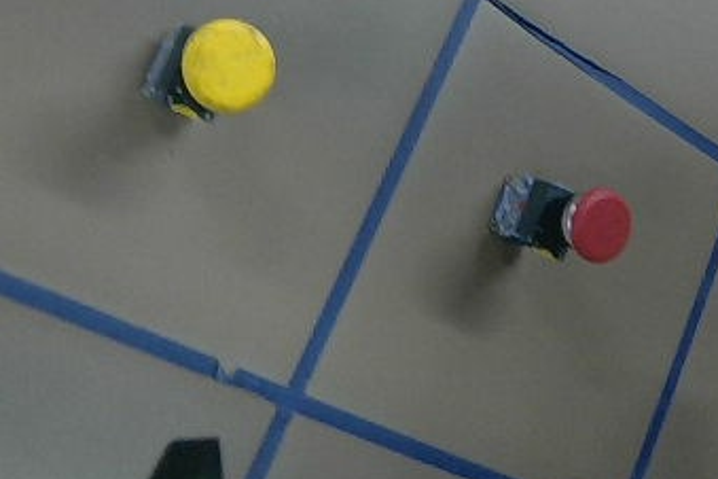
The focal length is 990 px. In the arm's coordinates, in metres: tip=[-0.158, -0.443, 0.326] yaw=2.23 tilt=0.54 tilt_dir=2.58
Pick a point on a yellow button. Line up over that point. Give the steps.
Yellow button: at (229, 68)
Going straight down, the gripper lands at: (112, 277)
Gap right in the picture ≈ 0.029 m
Gap up in the picture ≈ 0.089 m
Picture right, in the arm's axes = (cos(yaw), sin(yaw)) = (cos(2.23), sin(2.23)) = (-0.612, 0.790)
Picture up, in the arm's axes = (-sin(yaw), cos(yaw)) = (-0.790, -0.612)
Move = gap right × picture right + gap up × picture up = 0.029 × (-0.612, 0.790) + 0.089 × (-0.790, -0.612) = (-0.088, -0.032) m
Goal = tip + move = (-0.158, -0.443) + (-0.088, -0.032) = (-0.246, -0.475) m
Length of the move = √((-0.088)² + (-0.032)²) = 0.094 m
Lined up to begin with (within 0.02 m)? 0.094 ≥ 0.02, so no
